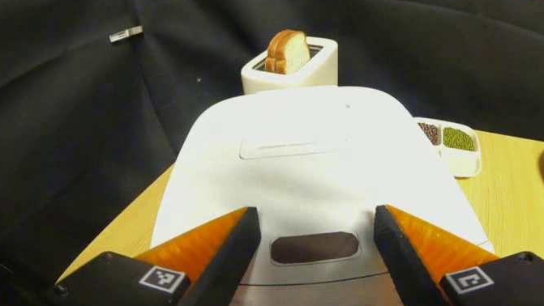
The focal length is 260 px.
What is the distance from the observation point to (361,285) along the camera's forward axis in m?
0.133

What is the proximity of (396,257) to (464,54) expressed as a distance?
520mm

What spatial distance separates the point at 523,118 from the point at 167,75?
3.345ft

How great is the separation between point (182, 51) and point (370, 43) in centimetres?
54.1

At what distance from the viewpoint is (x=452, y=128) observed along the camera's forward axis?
45.7 cm

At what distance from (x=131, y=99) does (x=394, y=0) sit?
2.616 feet

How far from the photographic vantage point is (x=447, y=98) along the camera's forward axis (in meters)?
0.480

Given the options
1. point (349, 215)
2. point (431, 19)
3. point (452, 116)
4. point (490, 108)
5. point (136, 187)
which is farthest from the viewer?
point (136, 187)

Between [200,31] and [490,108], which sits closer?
[490,108]

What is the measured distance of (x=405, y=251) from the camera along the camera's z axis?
102mm

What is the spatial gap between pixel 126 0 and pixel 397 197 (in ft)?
2.804

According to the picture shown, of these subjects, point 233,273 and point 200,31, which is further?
point 200,31

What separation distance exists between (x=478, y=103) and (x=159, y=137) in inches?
38.81

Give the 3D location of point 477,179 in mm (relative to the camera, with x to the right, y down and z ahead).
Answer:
(351, 72, 348)

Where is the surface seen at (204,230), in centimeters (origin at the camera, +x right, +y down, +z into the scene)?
(-3.8, 4.9, 13.5)

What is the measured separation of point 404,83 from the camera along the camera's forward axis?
506 mm

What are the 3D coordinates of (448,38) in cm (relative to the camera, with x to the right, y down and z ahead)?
(35.4, -25.2, 38.2)

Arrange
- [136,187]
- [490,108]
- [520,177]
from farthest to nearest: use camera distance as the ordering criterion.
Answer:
[136,187], [490,108], [520,177]

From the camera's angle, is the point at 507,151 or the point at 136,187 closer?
the point at 507,151

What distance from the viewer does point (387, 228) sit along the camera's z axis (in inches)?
5.07

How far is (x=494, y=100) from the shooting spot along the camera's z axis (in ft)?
1.357

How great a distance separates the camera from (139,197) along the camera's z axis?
435mm

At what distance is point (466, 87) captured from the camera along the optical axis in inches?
17.19
